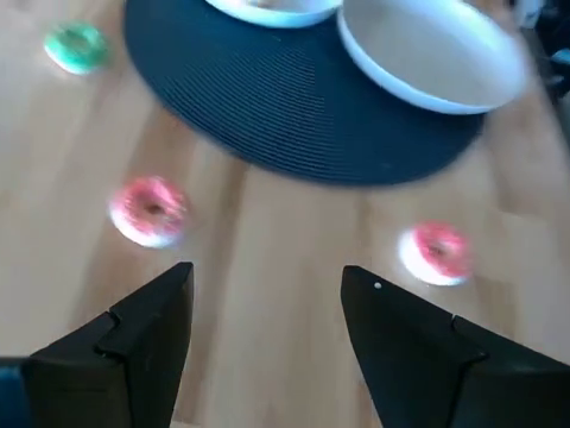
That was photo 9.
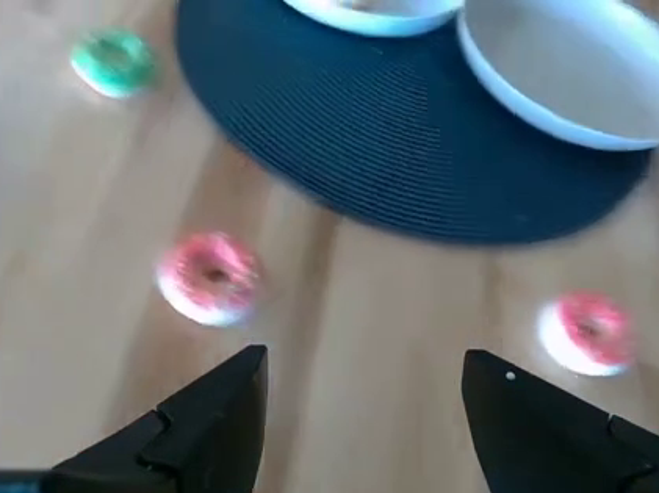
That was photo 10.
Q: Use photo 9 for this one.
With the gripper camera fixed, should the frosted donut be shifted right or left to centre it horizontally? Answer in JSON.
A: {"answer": "right"}
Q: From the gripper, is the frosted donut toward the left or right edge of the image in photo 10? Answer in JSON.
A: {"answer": "left"}
